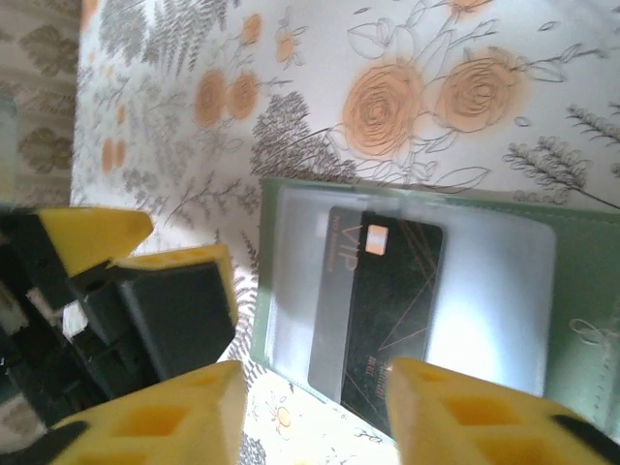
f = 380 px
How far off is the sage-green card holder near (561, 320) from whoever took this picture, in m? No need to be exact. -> 0.12
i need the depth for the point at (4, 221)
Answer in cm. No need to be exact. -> 19
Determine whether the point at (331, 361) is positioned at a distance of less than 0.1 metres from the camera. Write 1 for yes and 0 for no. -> 0
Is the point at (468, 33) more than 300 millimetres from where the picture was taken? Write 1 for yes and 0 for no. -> 0
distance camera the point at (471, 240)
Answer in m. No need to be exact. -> 0.14
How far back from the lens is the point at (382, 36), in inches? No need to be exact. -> 6
